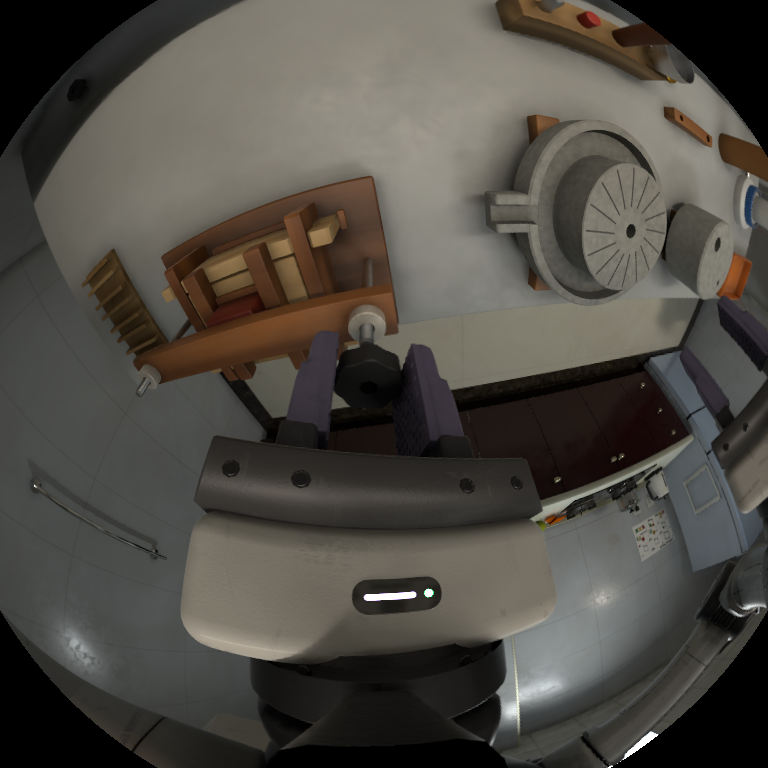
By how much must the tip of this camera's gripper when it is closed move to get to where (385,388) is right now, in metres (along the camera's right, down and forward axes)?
(0.008, 0.010, -0.008)

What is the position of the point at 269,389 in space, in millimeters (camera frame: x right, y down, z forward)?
(-693, 33, 1527)

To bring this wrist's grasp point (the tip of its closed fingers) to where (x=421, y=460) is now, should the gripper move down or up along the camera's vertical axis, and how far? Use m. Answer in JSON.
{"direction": "down", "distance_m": 0.028}

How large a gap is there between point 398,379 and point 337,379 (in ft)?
0.088

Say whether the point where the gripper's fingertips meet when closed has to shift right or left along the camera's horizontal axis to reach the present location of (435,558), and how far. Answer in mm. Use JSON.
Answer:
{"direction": "right", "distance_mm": 19}

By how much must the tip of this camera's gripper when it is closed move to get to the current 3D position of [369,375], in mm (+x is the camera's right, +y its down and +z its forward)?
(1, 4, -15)

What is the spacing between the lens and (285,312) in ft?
0.508

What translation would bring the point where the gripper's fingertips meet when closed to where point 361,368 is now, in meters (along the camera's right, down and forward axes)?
(-0.002, 0.001, -0.018)

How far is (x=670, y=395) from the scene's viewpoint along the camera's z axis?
3.924 feet

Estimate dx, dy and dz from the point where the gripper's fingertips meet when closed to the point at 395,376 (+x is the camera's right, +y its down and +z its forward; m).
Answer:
(0.013, 0.005, -0.013)

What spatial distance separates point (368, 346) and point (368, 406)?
0.031m

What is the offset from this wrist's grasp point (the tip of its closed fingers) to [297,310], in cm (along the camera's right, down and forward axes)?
(-4.5, -3.7, 2.2)

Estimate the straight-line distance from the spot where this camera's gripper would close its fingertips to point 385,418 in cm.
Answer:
162.8

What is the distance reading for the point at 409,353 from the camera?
12.0 cm

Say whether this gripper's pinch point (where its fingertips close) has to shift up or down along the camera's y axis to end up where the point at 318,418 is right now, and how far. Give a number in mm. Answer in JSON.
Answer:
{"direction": "down", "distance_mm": 18}

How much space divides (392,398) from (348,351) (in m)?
0.031

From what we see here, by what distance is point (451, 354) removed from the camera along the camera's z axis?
1.401 metres

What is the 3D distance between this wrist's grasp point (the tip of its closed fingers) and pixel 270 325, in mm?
76

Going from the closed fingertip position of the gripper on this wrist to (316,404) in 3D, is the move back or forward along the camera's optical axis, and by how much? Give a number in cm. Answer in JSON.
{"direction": "back", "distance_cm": 4.8}

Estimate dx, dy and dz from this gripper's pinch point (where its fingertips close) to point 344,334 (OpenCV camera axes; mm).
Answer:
(-17, -23, 36)
